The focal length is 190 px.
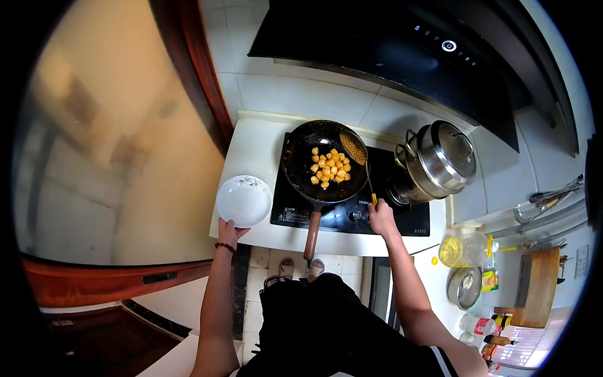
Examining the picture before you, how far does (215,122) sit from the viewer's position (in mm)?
781

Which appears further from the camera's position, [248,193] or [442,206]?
[442,206]

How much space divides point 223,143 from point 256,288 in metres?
1.133

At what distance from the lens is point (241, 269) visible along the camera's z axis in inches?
54.20

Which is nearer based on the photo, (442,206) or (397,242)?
(397,242)

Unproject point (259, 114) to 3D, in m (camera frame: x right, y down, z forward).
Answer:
(-0.228, -0.340, 0.876)

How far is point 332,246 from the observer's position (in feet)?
2.421

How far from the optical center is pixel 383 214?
0.479 metres

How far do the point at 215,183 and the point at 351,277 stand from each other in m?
1.291

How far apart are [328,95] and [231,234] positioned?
2.112 ft

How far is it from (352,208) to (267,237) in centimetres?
37.4

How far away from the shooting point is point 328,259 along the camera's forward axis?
152.2cm

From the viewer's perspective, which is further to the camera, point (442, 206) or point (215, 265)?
point (442, 206)

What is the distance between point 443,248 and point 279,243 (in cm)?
80.9

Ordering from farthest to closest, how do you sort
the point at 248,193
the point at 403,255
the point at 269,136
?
the point at 269,136 → the point at 248,193 → the point at 403,255

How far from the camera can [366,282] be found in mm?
1298

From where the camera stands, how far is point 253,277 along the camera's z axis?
137.6 cm

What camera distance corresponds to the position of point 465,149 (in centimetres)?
50.2

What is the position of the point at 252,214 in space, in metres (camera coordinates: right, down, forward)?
(-0.180, 0.102, 0.627)

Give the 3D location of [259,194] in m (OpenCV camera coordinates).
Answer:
(-0.162, 0.035, 0.659)

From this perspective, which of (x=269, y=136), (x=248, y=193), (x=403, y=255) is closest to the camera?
(x=403, y=255)

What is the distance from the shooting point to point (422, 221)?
3.822 ft

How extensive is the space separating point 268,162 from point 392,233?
1.948 feet
